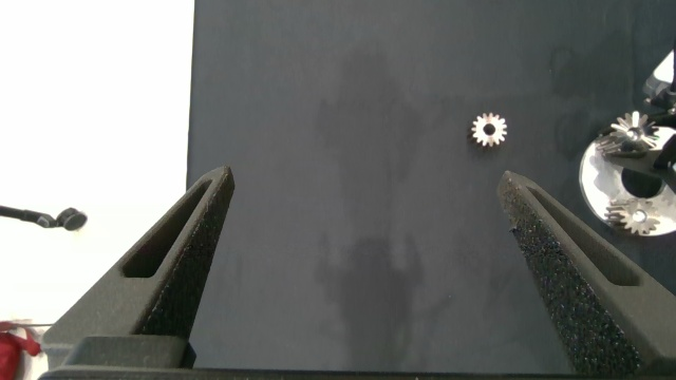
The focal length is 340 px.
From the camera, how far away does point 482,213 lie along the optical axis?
1.409 feet

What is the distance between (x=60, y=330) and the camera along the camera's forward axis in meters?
0.063

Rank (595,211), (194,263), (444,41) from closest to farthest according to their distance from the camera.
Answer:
(194,263) → (595,211) → (444,41)

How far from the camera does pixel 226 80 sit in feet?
1.575

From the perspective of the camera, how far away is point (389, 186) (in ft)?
1.457

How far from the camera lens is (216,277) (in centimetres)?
45.4

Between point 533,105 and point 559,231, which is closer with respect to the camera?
point 559,231

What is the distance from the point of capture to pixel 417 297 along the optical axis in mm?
427

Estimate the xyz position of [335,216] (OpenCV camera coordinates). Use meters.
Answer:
(-0.003, 0.036, 0.447)

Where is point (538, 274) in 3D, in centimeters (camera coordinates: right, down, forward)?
(5.9, 2.5, 10.0)

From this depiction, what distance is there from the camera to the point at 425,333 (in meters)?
0.421

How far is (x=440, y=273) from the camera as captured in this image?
0.427 metres

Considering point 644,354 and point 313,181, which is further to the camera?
point 313,181

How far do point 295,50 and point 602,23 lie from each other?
1.324 ft

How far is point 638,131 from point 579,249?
0.413 m

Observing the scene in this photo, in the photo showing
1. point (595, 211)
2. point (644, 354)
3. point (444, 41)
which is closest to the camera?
point (644, 354)

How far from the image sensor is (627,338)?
6.7cm

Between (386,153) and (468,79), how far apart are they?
0.146 m

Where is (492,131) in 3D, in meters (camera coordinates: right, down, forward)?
(0.192, -0.072, 0.423)

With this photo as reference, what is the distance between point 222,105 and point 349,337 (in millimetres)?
354

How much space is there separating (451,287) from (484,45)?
31.8 cm

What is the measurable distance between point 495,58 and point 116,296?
1.624 feet

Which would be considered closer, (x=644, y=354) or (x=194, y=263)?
(x=644, y=354)
